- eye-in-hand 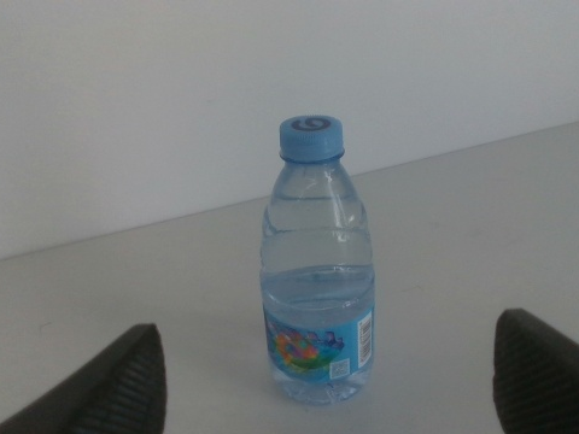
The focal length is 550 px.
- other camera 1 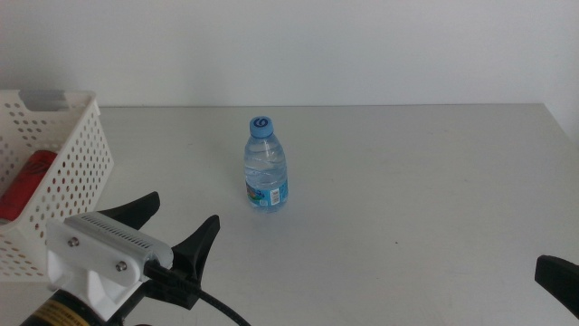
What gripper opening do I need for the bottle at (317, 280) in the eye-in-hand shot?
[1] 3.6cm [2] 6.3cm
[2]
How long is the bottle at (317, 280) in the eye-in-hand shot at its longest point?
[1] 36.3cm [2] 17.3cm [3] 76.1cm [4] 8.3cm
[2]
